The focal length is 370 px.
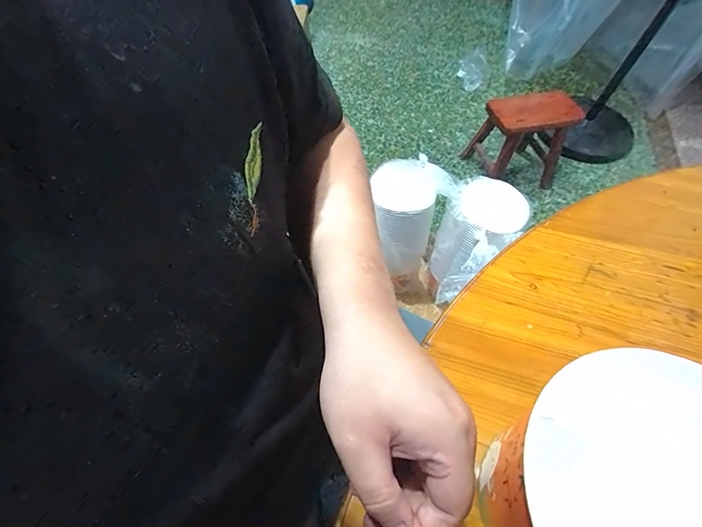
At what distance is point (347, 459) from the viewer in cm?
20.8

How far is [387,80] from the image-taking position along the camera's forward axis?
1930 mm

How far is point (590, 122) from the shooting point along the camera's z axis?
162.6 centimetres

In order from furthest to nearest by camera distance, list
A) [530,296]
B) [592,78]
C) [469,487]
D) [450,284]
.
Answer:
1. [592,78]
2. [450,284]
3. [530,296]
4. [469,487]

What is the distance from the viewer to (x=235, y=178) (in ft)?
0.710

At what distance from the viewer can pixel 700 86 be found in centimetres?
157.9

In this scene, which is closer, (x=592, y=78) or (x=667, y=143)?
(x=667, y=143)

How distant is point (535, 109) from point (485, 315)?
4.053ft

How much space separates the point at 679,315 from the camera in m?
0.388

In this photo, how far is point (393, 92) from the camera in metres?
1.895

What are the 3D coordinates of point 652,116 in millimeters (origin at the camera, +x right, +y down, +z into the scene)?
(1407, -686, 1752)

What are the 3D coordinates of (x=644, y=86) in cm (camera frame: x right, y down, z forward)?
(126.1, -76.3, 161.6)

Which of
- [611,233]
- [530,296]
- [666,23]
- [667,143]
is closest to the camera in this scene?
[530,296]

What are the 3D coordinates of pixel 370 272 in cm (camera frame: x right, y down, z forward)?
(1.4, 0.7, 27.2)

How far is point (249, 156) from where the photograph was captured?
0.737 ft

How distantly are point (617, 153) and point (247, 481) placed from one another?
6.385 ft

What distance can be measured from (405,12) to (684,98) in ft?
4.965

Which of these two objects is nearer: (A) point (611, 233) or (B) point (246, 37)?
(B) point (246, 37)

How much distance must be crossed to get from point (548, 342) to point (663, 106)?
196.6 cm

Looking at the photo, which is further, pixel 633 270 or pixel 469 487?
pixel 633 270

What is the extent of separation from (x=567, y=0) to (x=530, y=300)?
1644mm

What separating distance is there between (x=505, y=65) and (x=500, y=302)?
1.897 metres

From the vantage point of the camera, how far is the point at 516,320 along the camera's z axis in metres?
0.382
